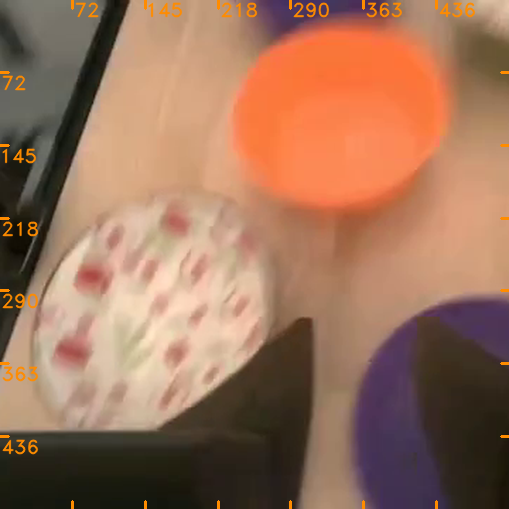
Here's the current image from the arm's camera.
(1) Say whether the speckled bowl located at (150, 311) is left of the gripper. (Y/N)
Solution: Y
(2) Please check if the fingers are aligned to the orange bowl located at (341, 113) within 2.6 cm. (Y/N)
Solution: N
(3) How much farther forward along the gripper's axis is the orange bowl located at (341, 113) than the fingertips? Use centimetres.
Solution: The orange bowl located at (341, 113): 21.3 cm.
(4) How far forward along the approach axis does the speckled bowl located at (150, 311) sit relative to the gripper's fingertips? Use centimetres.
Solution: Approximately 12.4 cm.
